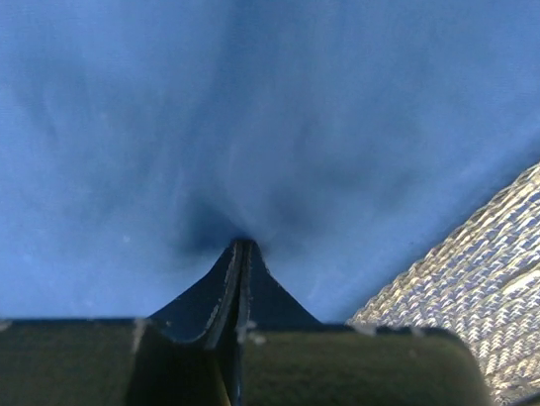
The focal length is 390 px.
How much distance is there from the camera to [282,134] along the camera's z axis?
11.1cm

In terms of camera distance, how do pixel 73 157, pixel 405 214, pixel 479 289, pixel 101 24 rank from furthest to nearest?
pixel 479 289 > pixel 405 214 > pixel 73 157 > pixel 101 24

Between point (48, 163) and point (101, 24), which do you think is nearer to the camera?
point (101, 24)

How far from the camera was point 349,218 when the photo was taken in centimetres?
13.9

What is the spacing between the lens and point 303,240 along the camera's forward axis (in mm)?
145

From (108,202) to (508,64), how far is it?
12.0cm

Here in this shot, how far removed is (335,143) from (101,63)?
66 mm

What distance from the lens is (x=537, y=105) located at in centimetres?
11.3

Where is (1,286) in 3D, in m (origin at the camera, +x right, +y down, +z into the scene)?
(-0.101, 0.031, 0.141)

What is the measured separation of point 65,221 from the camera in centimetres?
12.4

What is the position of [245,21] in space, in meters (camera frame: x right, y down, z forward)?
(-0.006, -0.041, 0.088)

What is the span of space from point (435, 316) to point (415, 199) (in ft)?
0.29

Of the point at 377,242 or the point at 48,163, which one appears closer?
the point at 48,163

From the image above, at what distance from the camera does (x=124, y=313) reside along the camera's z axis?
161mm

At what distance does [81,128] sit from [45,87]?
0.01 m

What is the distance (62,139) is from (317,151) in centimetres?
7.2

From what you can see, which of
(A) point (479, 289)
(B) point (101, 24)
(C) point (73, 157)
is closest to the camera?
(B) point (101, 24)

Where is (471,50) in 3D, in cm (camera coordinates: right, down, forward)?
(5.1, -3.9, 9.9)

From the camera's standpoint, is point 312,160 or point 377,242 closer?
point 312,160

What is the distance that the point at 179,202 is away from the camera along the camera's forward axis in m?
0.12

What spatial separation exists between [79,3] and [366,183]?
0.307ft

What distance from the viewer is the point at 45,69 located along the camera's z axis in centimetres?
9.0

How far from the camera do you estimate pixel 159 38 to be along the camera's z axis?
8.8 centimetres
